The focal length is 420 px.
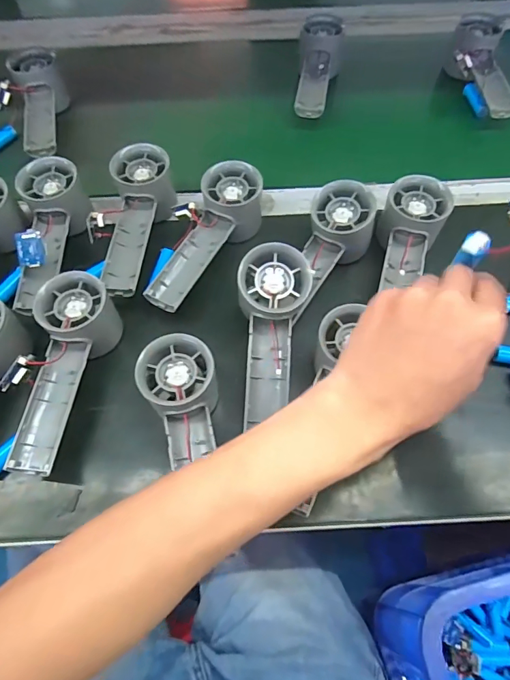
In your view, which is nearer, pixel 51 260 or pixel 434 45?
pixel 51 260

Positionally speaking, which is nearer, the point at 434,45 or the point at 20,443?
the point at 20,443

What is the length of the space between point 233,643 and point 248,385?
0.28 m

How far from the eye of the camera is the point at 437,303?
222 millimetres

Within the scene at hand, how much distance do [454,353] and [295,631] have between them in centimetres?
33.2

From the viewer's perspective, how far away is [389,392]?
229 millimetres

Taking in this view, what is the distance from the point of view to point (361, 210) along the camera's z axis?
38.2cm

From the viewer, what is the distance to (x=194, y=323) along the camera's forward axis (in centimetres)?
40.8

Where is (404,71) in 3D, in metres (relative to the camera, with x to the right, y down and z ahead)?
(0.203, -0.364, 0.574)

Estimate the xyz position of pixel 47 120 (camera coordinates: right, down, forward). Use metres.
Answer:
(-0.240, -0.254, 0.490)

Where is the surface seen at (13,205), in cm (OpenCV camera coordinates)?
(-23.1, -12.9, 40.6)

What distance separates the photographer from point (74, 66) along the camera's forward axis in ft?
1.71

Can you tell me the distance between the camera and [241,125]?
23.13 inches

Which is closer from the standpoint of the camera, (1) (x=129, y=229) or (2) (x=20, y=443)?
(2) (x=20, y=443)

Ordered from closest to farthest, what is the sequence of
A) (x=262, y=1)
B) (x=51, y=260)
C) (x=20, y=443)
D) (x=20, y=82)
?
(x=20, y=443) → (x=51, y=260) → (x=20, y=82) → (x=262, y=1)

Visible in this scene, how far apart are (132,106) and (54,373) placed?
1.332 ft

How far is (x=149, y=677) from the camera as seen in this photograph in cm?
41.8

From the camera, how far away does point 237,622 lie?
0.43 metres

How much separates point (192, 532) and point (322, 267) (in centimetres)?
25.9

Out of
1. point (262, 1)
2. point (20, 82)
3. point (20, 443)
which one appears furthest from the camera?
point (262, 1)

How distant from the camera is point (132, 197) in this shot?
1.364ft

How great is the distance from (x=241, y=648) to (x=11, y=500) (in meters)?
0.27

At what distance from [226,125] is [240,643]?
0.62 metres
